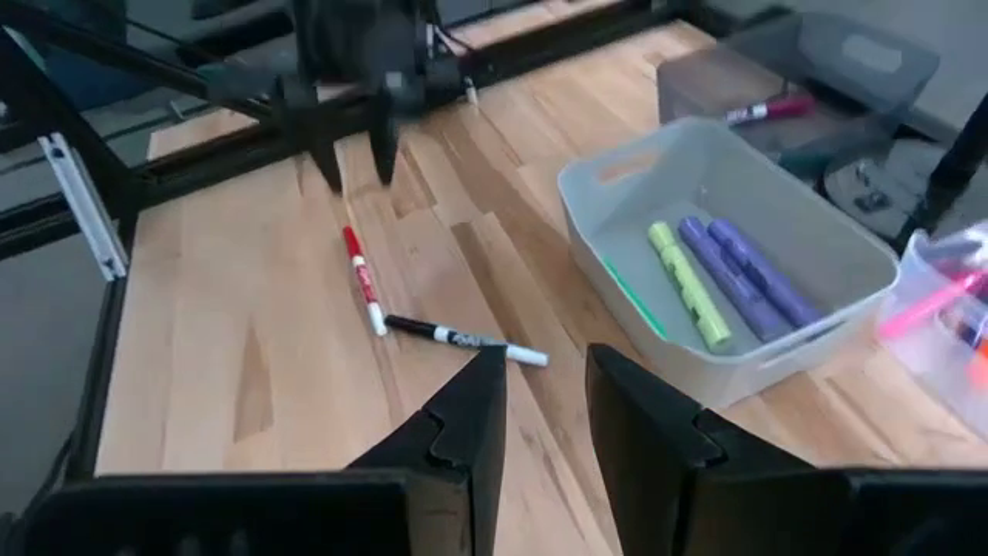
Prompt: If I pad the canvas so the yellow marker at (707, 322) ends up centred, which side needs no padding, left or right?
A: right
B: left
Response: B

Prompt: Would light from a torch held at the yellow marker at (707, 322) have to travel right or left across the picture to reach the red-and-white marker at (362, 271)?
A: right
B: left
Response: B

